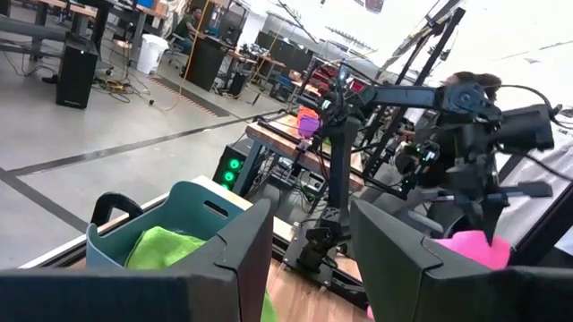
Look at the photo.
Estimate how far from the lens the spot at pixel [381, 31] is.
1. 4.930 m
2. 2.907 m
1
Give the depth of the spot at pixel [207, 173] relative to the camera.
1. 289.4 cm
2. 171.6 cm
1
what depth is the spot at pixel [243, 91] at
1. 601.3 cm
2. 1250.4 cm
1
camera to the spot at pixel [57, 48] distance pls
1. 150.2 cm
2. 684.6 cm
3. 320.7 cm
3
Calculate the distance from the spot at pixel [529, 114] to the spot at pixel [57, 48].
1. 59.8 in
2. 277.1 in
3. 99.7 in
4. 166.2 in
4
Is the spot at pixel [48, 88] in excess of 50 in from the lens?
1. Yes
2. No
1
